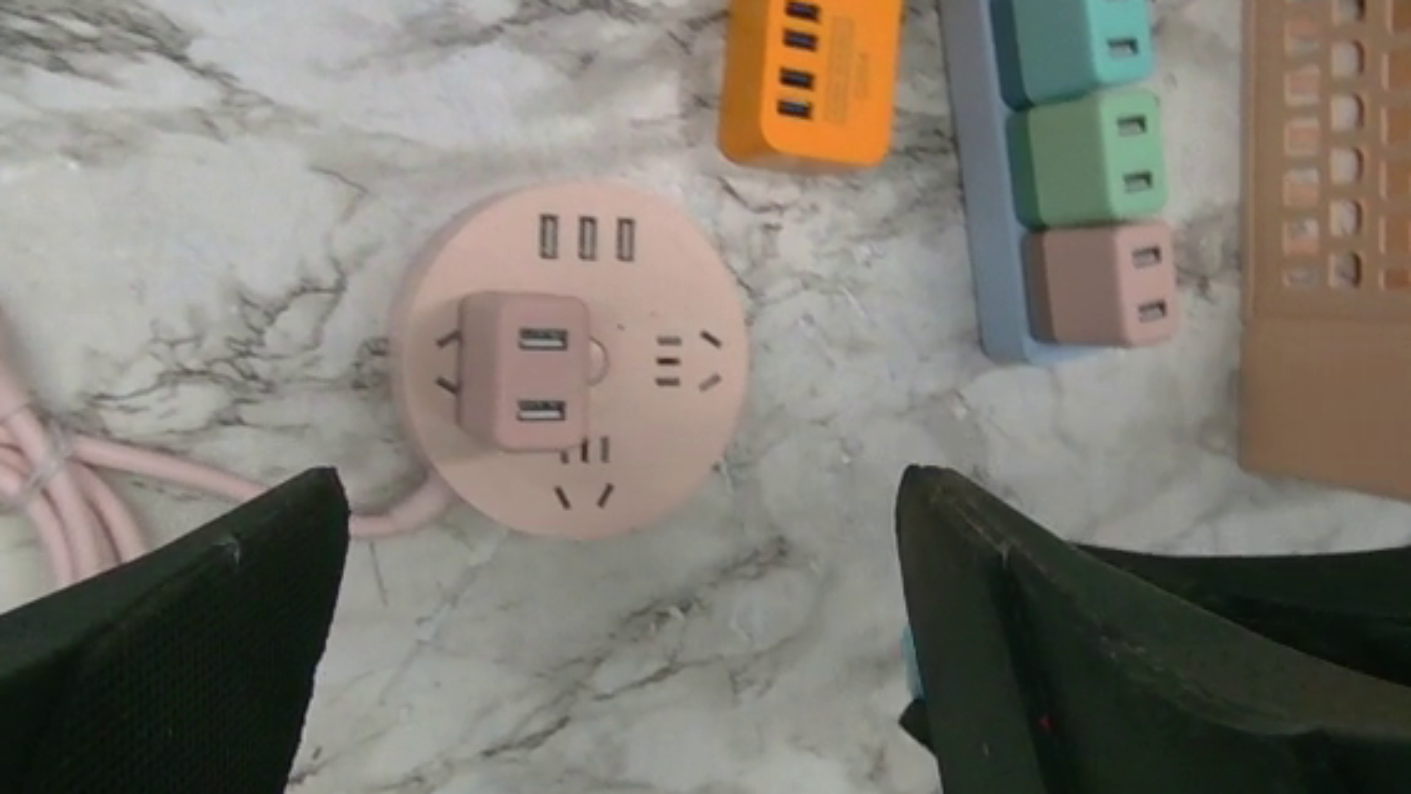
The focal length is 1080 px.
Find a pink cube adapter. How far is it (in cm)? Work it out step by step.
Pixel: (521, 367)
Opposite edges: (523, 452), (531, 293)
Size in the image = √((531 - 523)² + (452 - 293)²) = 159 px
Actual size ≈ 4.0 cm
Distance = focal length · actual size / size in the image = 1080 · 4.0 / 159 = 27.2 cm
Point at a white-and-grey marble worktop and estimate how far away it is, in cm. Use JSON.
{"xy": [232, 43], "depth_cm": 30.9}
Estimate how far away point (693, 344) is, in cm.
33.8
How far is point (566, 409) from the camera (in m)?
0.28
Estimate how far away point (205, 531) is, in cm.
11.3
